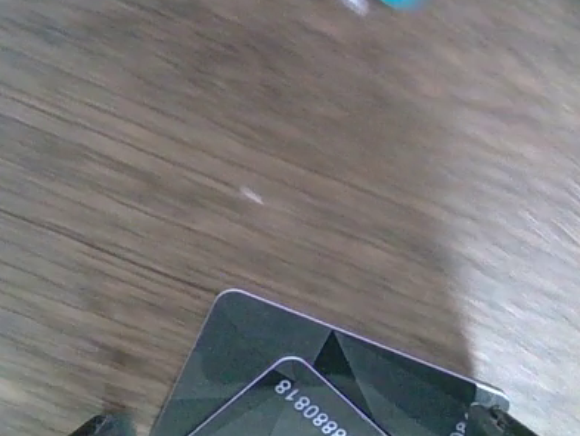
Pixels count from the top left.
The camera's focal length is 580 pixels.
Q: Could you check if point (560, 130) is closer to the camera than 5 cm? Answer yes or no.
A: no
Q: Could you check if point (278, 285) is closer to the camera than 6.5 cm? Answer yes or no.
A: no
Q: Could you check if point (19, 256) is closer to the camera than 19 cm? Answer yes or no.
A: yes
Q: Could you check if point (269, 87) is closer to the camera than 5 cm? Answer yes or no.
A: no
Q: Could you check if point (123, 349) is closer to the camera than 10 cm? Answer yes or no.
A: yes
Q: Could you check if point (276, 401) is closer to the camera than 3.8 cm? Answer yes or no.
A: no
